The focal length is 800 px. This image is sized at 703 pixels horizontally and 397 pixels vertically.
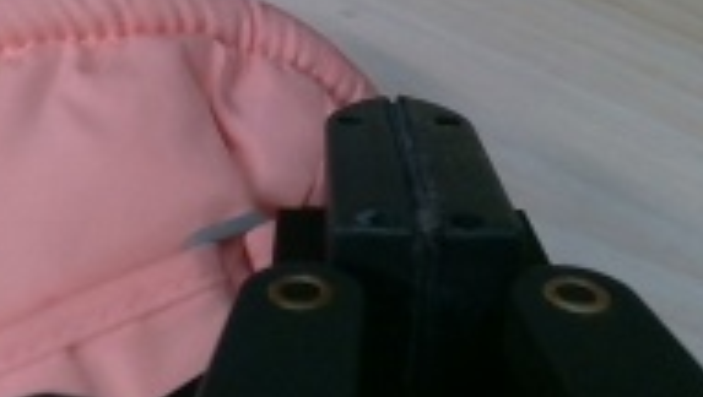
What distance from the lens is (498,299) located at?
8.1cm

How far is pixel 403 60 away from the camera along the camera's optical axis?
156 mm

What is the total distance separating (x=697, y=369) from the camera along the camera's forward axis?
0.07 m

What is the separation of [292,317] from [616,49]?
0.11 metres

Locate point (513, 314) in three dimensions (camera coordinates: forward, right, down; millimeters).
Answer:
(74, 14, 10)

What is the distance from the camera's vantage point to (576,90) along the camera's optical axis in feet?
0.51

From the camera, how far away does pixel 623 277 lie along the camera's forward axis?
145mm

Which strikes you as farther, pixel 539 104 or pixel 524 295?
pixel 539 104

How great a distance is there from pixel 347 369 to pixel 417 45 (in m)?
0.10

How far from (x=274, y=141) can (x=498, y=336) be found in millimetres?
70

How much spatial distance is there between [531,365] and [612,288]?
12 millimetres

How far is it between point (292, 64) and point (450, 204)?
0.219 feet

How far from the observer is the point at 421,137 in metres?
0.10

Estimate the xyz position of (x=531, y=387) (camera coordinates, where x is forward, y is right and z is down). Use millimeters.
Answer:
(70, 15, 16)

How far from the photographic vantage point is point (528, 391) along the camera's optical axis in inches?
2.80

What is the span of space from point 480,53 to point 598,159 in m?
0.03

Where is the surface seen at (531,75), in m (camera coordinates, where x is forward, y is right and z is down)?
(0.155, 0.035, -0.024)

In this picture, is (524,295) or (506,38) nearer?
(524,295)

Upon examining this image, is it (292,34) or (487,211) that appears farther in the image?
(292,34)

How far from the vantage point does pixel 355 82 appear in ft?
0.47

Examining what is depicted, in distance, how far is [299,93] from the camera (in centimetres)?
14.3
